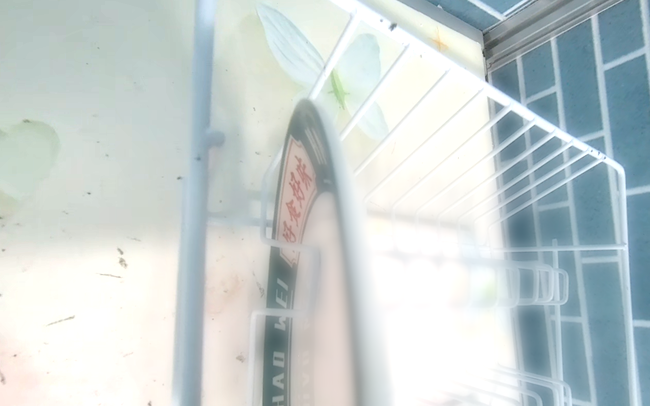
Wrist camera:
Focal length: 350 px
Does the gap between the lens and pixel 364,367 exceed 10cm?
No
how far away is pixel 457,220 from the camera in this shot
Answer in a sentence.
It's 32cm away.
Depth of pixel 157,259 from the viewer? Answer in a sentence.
I'd estimate 18cm.
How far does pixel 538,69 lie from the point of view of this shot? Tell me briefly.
Around 42cm.
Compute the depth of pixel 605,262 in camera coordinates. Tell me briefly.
About 35cm.
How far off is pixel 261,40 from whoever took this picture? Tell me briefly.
Estimated at 24cm.
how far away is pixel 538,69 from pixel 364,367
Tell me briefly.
Around 48cm.
